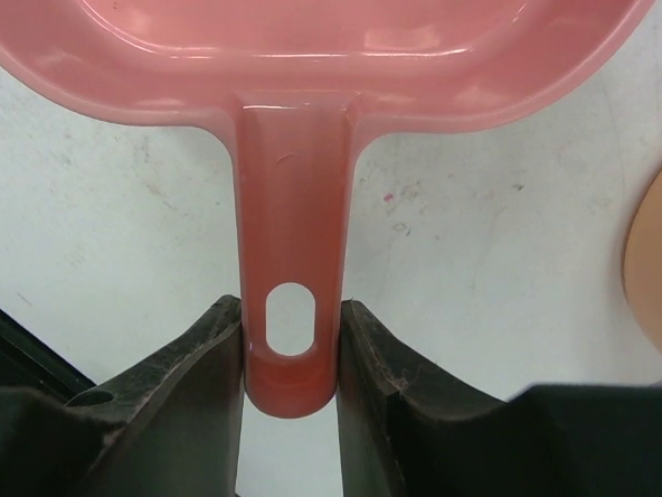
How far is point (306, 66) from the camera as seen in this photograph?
0.118 m

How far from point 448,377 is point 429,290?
22.6 centimetres

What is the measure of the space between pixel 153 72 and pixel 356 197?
0.162 metres

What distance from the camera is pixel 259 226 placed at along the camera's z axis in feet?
0.362

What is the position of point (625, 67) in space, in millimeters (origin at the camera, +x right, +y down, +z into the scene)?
(150, -92, 256)

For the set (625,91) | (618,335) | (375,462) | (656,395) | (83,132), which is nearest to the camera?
(656,395)

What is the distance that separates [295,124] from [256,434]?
0.293 metres

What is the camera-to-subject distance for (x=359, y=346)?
104 millimetres

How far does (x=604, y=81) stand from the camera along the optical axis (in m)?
0.258

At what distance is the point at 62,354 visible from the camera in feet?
0.932

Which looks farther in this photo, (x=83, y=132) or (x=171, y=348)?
(x=83, y=132)

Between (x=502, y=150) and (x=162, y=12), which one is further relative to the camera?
(x=502, y=150)

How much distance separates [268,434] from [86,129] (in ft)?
0.779

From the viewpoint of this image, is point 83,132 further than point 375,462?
Yes

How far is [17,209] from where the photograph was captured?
237mm

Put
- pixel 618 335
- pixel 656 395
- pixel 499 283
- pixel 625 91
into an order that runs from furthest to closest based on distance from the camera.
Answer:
1. pixel 618 335
2. pixel 499 283
3. pixel 625 91
4. pixel 656 395

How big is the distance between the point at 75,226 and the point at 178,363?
0.639 ft

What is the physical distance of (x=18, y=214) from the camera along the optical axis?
0.239 metres

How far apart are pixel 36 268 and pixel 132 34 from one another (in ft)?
0.622

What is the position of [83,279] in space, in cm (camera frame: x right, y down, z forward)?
(-13.9, 1.7, 26.2)

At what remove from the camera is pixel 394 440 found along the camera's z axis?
6.8 cm

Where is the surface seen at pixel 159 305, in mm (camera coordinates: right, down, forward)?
(-101, 33, 278)

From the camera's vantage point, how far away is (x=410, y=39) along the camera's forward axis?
12.1cm
